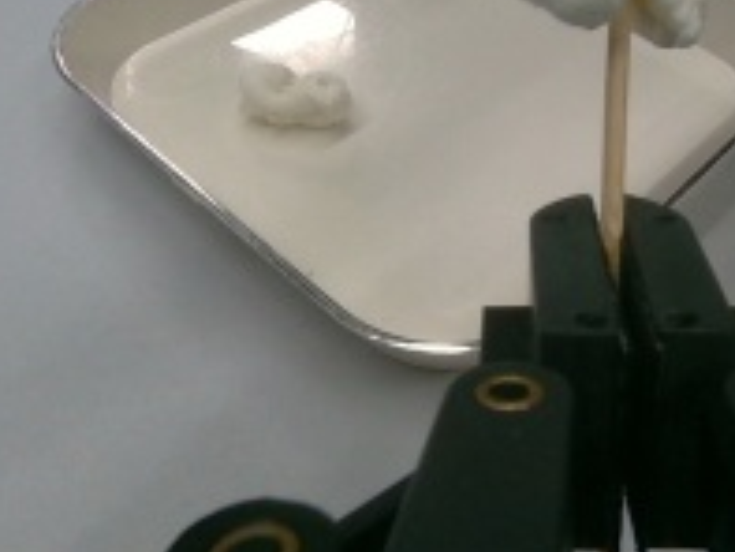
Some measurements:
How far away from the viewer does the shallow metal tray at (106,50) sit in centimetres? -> 22.1
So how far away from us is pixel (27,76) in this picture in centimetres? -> 22.9
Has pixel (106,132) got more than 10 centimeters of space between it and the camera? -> Yes
